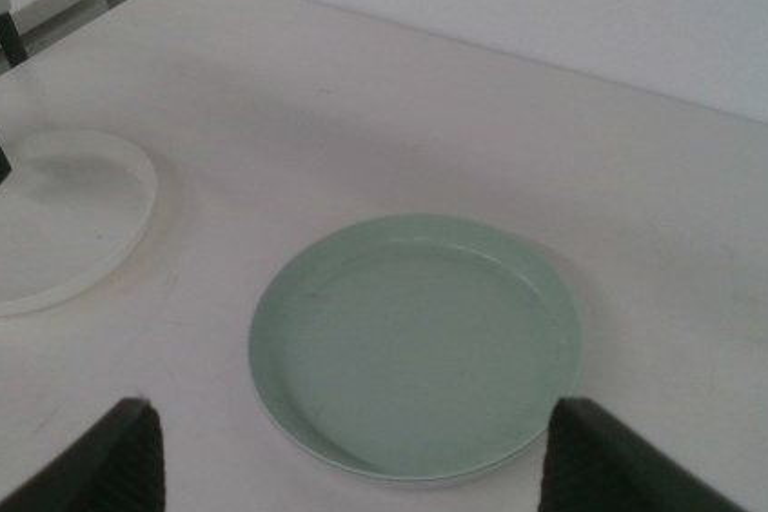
Let's figure out how wide the green bowl @ (413, 340) is. (in inches) Use a full sentence. Width-wise, the green bowl @ (413, 340) comes in at 7.3 inches.
What's farther from the viewpoint: the white bowl @ (29, 220) or the green bowl @ (413, 340)? Use a full sentence. Measured from the camera, the farther of the white bowl @ (29, 220) and the green bowl @ (413, 340) is the white bowl.
